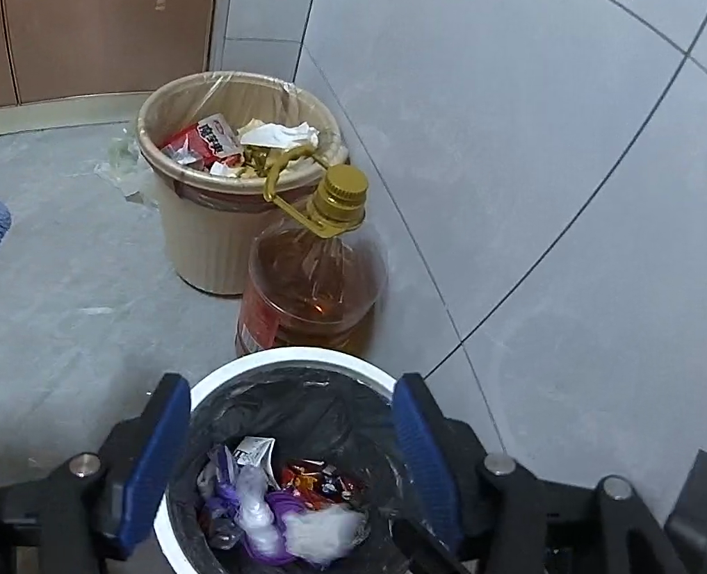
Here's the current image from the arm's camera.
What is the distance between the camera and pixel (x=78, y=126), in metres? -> I'd say 0.801 m.
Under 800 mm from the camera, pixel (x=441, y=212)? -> Yes
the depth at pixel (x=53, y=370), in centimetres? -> The depth is 51.4 cm.
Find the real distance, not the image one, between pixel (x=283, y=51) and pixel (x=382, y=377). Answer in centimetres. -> 60.9 cm
